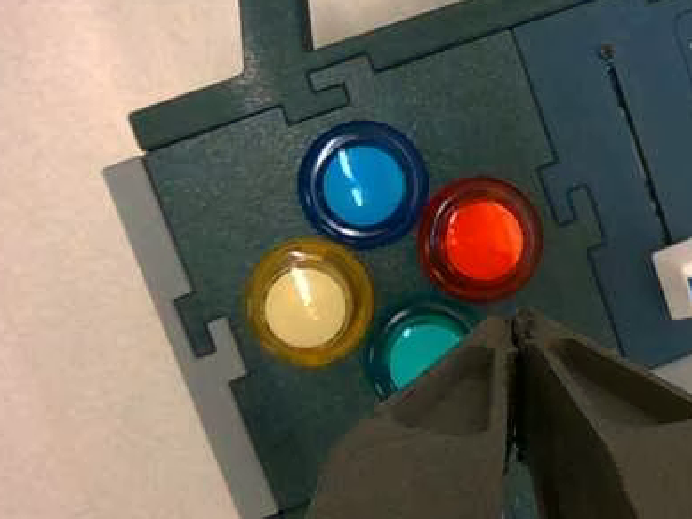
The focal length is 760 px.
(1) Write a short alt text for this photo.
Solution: A dark gripper hovers over a puzzle-like board with a group of colourful round buttons.
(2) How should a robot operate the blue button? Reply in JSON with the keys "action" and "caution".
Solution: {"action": "Close the gripper and press straight down gently on the centre of the button", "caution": "Avoid touching the neighbouring buttons"}
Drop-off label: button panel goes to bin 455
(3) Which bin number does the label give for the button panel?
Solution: The label says the button panel goes to bin 455.
(4) Give an estimate of the distance between the red button seen at x=482, y=237 and the point at x=241, y=413. In cm, please. Digits only.
Solution: 7.9
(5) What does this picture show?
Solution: It shows a close view from above of a dark interlocking panel with round coloured buttons, a blue panel with a slot beside it, and gripper fingers at the lower edge.
